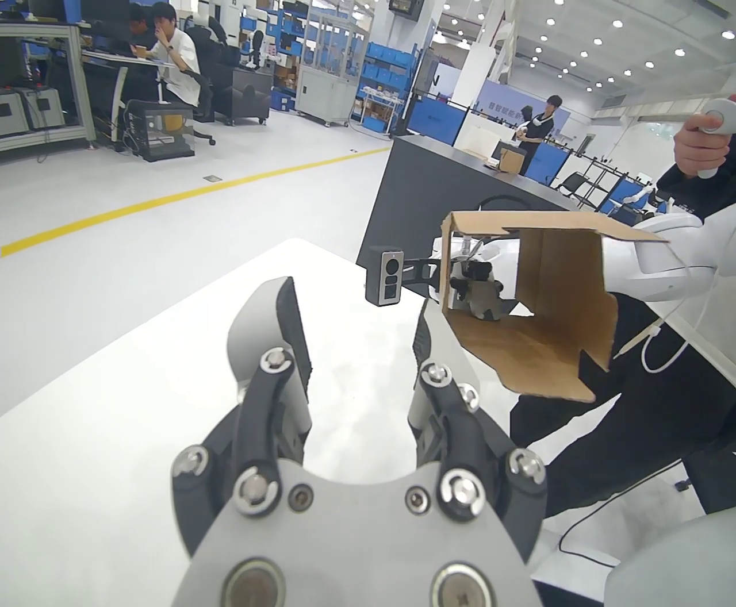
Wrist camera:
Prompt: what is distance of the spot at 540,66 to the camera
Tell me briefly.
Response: About 207.0in.

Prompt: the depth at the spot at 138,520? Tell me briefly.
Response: Estimated at 10.2in.

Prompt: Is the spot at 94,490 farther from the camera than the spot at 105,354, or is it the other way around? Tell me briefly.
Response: Probably the spot at 105,354.

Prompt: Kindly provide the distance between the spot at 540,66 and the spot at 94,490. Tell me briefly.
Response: Around 324.7in.

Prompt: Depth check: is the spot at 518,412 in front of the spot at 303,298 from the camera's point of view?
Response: No.

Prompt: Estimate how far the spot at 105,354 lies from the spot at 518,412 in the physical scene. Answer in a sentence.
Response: My estimate is 44.7in.

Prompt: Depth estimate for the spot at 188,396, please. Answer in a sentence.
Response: That's 14.3in.

